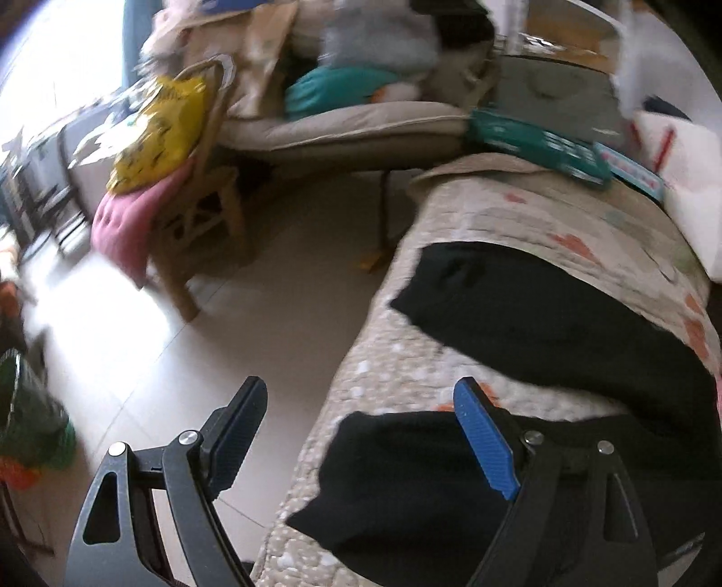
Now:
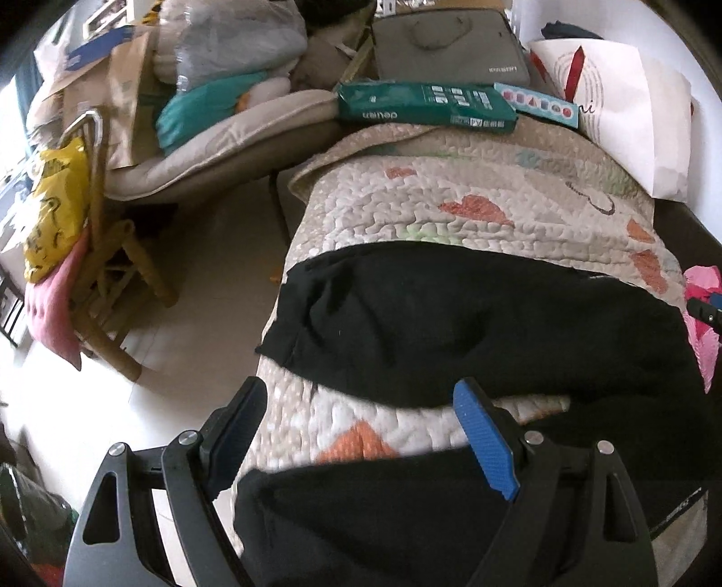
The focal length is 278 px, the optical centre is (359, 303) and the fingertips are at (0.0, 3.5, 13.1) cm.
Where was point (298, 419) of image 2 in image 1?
[418, 373]
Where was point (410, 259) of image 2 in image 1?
[529, 267]
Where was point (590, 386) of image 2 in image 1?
[648, 408]
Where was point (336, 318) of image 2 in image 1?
[468, 294]
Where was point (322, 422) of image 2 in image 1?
[446, 379]
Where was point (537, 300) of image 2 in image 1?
[617, 330]
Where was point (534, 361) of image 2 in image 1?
[610, 374]
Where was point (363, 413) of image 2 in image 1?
[485, 378]
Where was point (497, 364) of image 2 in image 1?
[586, 366]
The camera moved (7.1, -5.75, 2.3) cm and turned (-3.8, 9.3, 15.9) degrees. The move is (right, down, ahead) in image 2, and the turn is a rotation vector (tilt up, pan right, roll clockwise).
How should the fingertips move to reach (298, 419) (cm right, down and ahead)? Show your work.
Match in image 1: (418, 373)
Lens distortion: too large to triangulate
Depth by eye ≈ 19.5 cm
Right of the camera ≈ -4.7 cm
Down from the camera ≈ 8.8 cm
From the fingertips = (right, down, depth) − fingertips = (-4.7, 8.8, 19.5) − (0.0, 3.5, 13.1) = (-4.7, 5.3, 6.4) cm
Between the fingers? no
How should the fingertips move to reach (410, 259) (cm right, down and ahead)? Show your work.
Match in image 1: (529, 267)
Lens distortion: too large to triangulate
Depth by eye ≈ 25.5 cm
Right of the camera = (x − centre x) × depth / focal length = (410 − 359) × 25.5 / 278 = 4.7 cm
Down from the camera = (y − centre y) × depth / focal length = (259 − 303) × 25.5 / 278 = -4.0 cm
From the fingertips = (right, down, depth) − fingertips = (4.7, -4.0, 25.5) − (0.0, 3.5, 13.1) = (4.7, -7.5, 12.4) cm
Between the fingers? no
